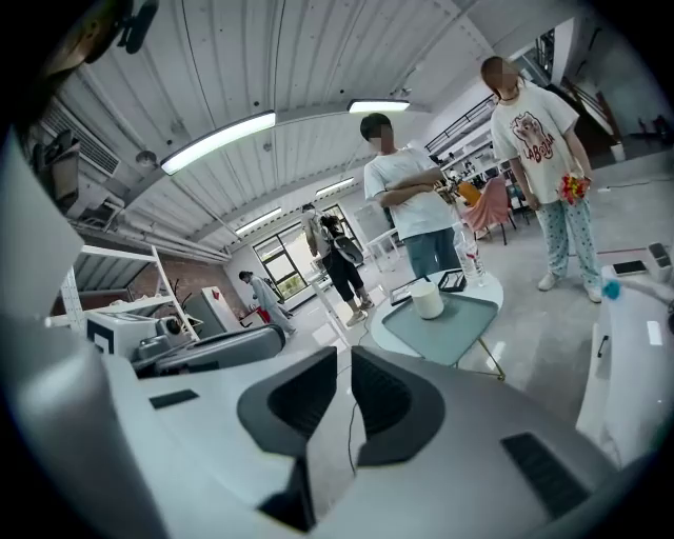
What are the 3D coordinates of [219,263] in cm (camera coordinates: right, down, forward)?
(-362.0, -12.8, 410.3)

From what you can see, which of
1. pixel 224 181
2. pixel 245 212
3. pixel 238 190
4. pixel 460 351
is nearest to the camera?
pixel 460 351

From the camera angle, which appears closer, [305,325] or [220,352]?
[220,352]

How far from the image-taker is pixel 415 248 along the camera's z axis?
0.87 m

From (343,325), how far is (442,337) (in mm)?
2088

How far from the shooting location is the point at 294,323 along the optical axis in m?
3.45

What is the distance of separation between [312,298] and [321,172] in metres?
3.59

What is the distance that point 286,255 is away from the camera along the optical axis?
4697 millimetres

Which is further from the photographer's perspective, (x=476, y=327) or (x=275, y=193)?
(x=275, y=193)

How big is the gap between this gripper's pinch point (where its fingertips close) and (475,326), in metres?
0.42

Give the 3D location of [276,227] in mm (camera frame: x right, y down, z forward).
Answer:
(-1973, -1236, 4635)

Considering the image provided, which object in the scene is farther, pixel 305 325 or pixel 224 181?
pixel 305 325

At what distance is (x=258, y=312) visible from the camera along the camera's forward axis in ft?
11.83

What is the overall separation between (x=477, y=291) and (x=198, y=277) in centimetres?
423.3

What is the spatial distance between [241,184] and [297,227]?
2.40m

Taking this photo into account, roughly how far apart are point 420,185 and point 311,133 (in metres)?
2.41

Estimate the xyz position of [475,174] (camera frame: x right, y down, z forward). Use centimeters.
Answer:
(270.7, -188.4, 234.4)

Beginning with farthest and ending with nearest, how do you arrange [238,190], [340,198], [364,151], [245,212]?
[340,198] > [364,151] > [245,212] > [238,190]

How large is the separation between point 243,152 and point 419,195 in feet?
8.04

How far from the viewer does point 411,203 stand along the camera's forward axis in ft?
2.78

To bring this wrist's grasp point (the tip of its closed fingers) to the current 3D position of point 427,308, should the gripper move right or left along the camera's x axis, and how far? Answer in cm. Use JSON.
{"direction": "right", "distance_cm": 27.2}

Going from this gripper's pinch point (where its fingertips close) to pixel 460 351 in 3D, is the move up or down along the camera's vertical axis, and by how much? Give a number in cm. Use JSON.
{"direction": "down", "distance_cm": 13.8}

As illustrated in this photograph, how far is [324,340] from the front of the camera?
2.15 meters

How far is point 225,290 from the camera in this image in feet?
12.26

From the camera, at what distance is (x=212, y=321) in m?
1.78

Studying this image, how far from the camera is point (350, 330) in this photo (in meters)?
2.11

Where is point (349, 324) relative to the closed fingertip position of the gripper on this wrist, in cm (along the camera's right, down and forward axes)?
(13.2, 77.4, 212.9)
